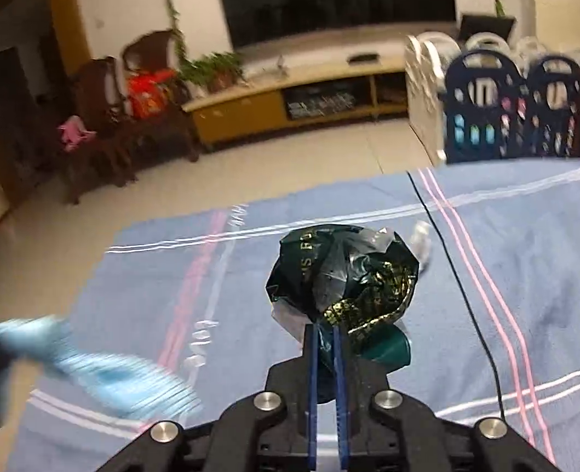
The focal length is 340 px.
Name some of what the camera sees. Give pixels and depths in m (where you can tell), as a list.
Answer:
- tablecloth (578, 277): 0.274 m
- blue cloth (102, 376)

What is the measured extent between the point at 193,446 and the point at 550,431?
27.0cm

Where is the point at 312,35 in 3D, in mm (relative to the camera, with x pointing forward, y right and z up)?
(2136, 124, 1451)

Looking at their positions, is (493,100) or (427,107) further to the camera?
(427,107)

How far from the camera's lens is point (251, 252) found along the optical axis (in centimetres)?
46.1

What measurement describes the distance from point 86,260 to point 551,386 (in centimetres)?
191.4

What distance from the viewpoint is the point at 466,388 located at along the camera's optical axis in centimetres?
22.9

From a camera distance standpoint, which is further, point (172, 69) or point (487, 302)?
point (172, 69)

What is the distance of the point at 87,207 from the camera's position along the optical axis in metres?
2.217

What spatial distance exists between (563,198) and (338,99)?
1.871 metres

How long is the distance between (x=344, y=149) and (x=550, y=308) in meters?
1.697

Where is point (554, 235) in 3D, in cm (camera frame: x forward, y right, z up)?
(32.8, 32.8, 0.4)

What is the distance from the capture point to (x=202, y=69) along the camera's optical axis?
6.608ft

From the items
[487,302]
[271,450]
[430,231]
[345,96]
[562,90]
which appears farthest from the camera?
[345,96]

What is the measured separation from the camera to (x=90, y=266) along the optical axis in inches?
60.01

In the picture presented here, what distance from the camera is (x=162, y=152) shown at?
2.551 m

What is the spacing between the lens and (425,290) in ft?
1.094

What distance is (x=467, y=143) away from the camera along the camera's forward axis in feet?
4.195
